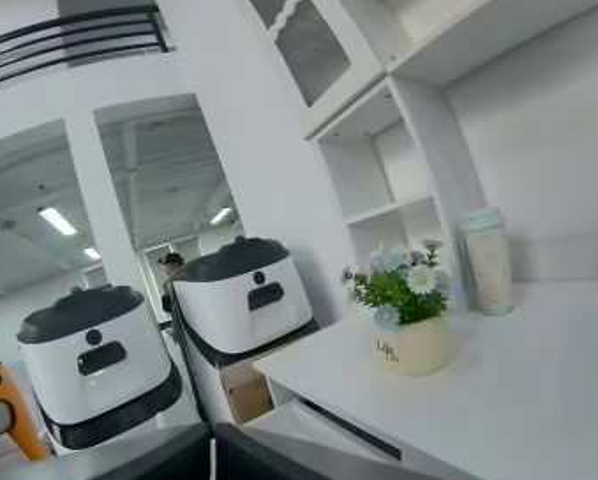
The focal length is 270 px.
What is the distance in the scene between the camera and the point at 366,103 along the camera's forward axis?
2.002 ft

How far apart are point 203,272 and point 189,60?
1.743 m

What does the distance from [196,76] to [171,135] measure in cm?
110.6

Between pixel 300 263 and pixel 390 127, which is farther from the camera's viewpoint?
pixel 300 263

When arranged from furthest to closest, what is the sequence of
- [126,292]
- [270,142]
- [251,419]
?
[270,142], [126,292], [251,419]

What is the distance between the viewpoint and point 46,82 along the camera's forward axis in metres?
1.286

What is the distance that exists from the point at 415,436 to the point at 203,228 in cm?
413.6

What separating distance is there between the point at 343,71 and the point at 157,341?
1003mm

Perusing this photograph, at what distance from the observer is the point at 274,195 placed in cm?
144.2

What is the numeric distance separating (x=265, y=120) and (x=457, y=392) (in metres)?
1.311

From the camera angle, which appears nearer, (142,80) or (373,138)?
(373,138)

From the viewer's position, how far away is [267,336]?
96.9cm

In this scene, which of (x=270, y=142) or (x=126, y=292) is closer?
(x=126, y=292)

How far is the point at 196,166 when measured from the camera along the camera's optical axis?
3.638 m

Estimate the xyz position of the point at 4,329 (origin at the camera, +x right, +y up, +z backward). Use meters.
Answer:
(-4.591, -1.198, -2.406)

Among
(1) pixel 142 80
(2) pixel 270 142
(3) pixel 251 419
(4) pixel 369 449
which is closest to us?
(4) pixel 369 449

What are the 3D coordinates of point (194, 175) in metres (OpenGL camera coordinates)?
(-1.510, 1.022, -3.862)

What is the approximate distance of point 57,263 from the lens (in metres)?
2.911

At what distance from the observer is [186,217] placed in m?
3.903

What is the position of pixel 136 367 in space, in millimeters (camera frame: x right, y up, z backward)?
(-531, -421, -708)

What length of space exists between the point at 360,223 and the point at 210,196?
12.395 ft

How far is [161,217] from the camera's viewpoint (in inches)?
145.46

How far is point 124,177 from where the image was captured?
2.810m
